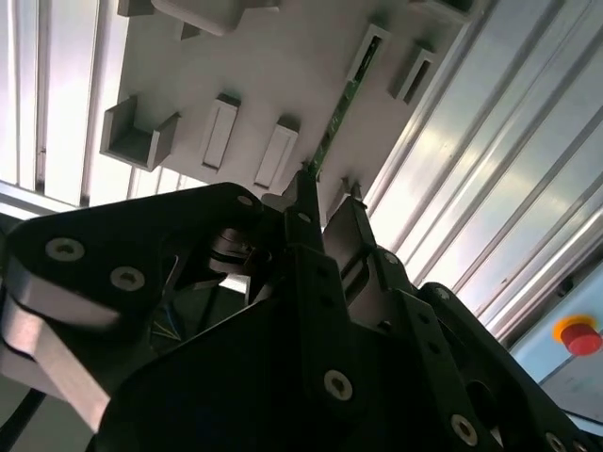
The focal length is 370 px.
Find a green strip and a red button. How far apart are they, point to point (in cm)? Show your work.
Green strip: pixel (352, 85), depth: about 25.7 cm
Red button: pixel (582, 341), depth: about 32.6 cm
Offset in the image plane: about 29.2 cm
Depth offset = 32.6 - 25.7 = 6.9 cm
Total distance = sqrt(offset in the image plane^2 + depth offset^2) = sqrt(29.2^2 + 6.9^2) = 30.0 cm
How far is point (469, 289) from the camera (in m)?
0.368
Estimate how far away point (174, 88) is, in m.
0.271
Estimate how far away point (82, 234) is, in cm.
7.6
